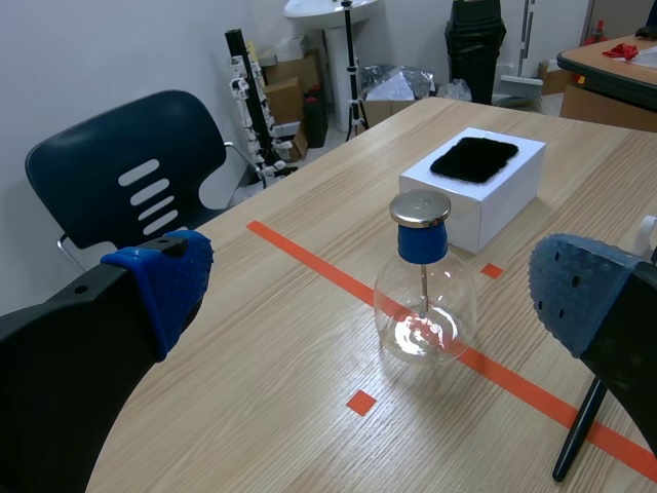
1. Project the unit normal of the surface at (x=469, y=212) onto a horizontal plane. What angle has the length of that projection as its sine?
approximately 88°
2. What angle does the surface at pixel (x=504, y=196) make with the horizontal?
approximately 90°
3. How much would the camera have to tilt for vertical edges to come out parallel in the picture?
approximately 38°
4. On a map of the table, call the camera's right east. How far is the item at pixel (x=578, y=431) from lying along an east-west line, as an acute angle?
approximately 46°
